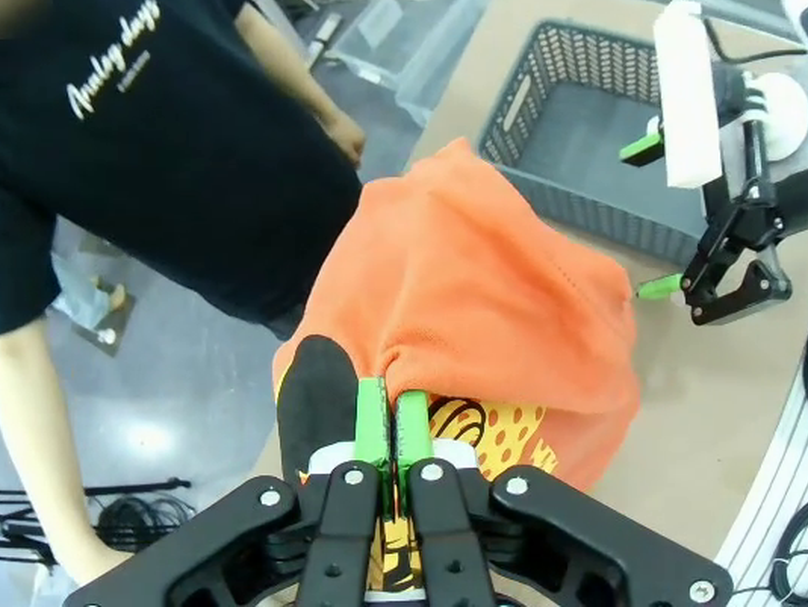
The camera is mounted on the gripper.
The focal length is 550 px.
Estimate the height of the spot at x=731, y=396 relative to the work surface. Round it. 0 cm
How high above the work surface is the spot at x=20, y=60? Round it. 50 cm
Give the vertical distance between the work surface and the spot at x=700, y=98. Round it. 47 cm
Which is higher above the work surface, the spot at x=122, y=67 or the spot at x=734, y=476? the spot at x=122, y=67
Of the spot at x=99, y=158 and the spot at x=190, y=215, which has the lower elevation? the spot at x=190, y=215
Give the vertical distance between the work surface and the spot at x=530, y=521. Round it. 56 cm
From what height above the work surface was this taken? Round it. 66 cm
